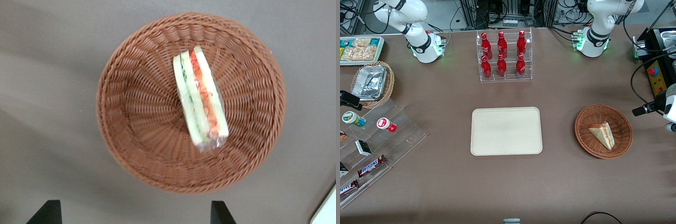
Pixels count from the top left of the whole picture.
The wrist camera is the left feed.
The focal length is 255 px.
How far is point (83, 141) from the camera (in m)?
0.489
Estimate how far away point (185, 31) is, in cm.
37.8
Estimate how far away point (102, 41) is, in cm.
42.7
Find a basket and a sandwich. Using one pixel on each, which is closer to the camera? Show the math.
Basket: pixel (135, 131), depth ≈ 46.1 cm
Sandwich: pixel (199, 102), depth ≈ 34.6 cm
Depths: 34.6 < 46.1
Closer to the camera: sandwich
